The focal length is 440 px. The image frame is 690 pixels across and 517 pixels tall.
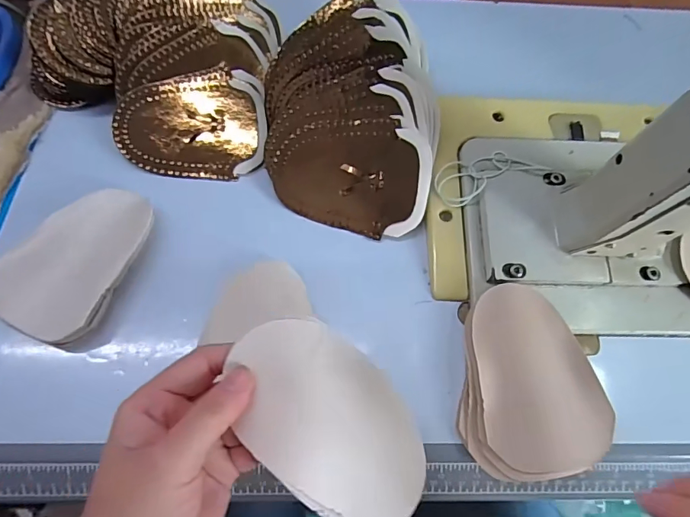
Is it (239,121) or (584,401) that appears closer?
(584,401)

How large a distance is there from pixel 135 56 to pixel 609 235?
42.0 centimetres

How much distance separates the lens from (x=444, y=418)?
1.028ft

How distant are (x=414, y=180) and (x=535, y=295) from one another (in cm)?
13.6

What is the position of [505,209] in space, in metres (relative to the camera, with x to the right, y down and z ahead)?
(0.136, -0.041, 0.369)

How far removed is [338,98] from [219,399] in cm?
26.5

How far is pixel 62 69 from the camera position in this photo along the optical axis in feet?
1.299

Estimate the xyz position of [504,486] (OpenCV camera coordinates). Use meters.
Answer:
(0.115, 0.164, 0.311)

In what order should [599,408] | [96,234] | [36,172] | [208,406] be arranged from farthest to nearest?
[36,172] > [96,234] > [599,408] > [208,406]

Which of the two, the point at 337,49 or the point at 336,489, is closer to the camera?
the point at 336,489

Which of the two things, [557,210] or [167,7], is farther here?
[167,7]

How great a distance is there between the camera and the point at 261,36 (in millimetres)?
441

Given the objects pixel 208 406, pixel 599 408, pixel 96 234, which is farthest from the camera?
pixel 96 234

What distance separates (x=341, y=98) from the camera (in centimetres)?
37.3

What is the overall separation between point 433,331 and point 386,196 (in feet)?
0.390

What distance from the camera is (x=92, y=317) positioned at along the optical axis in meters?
0.324

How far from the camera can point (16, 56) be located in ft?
1.501

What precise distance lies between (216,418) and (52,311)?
0.648 feet

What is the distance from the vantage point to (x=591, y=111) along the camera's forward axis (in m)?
0.418

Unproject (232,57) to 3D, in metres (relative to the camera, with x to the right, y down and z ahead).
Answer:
(-0.105, -0.188, 0.422)

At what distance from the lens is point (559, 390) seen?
0.308m

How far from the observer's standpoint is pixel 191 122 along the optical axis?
15.90 inches

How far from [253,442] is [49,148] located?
1.146 feet
